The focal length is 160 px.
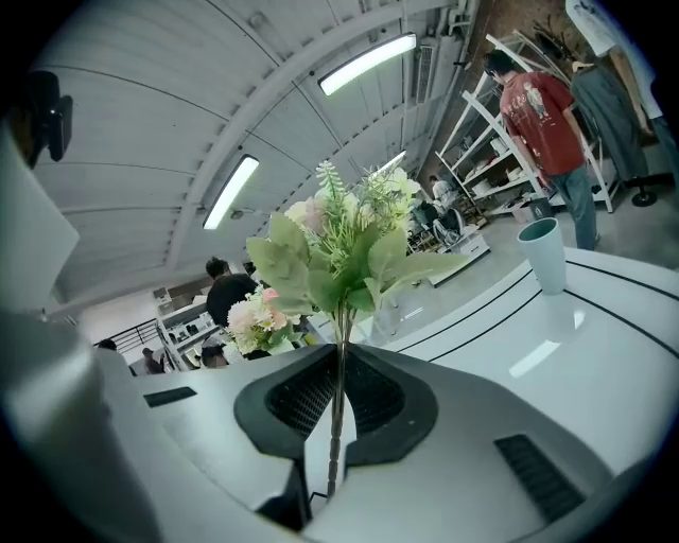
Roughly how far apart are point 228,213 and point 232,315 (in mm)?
2886

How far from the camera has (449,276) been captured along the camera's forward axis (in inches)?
82.75

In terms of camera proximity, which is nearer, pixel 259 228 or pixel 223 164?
pixel 223 164

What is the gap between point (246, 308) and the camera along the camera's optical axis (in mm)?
272

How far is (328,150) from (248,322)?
318.9cm

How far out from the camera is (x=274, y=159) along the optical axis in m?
2.03

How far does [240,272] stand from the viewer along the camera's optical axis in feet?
11.37

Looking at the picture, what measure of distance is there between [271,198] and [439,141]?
14.350 feet

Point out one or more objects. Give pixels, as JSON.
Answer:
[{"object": "blue cup", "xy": [546, 254]}, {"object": "flowers", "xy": [345, 249]}]

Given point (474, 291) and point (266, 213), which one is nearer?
point (474, 291)

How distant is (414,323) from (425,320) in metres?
0.15

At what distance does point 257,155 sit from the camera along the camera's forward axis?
1.76 metres

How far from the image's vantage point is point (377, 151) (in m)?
3.44

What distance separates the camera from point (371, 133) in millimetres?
2667

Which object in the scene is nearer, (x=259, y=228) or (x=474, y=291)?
(x=474, y=291)

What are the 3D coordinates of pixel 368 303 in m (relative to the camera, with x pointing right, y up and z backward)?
(0.020, -0.027, -0.112)

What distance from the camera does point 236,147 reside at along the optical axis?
1.44 metres

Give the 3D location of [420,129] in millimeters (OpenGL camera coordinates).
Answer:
(2107, 3613, -3246)
